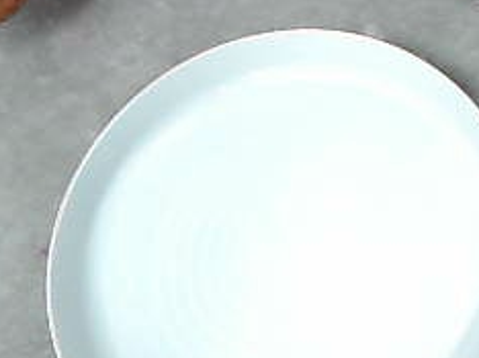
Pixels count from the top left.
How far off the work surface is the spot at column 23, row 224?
~0.0cm.
